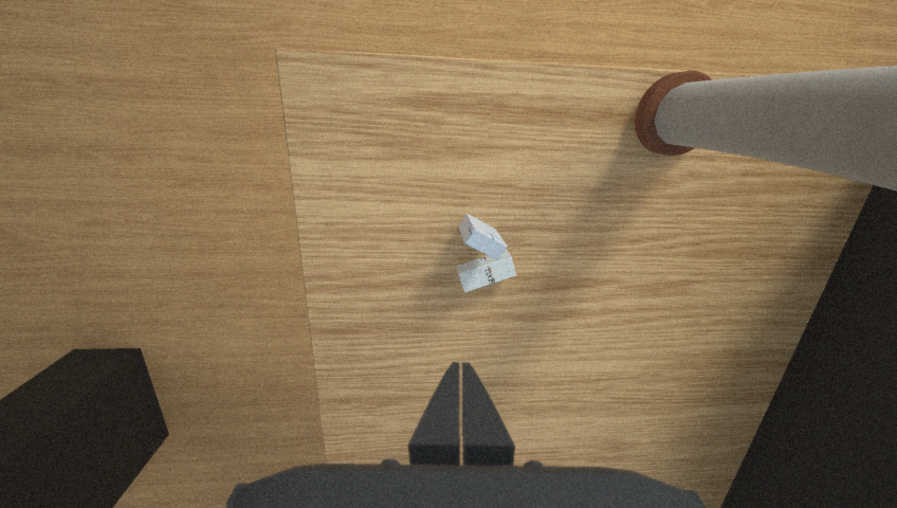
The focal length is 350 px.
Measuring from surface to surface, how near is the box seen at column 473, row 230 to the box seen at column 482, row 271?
Around 0.019 m
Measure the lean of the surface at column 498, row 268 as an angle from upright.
Around 89 deg
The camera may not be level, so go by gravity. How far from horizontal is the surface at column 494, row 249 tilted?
Around 0 deg
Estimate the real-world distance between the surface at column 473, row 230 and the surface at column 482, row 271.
Around 0.079 m
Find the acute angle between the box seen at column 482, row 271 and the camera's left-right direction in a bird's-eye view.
Around 18 deg
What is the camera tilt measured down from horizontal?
Around 68 deg
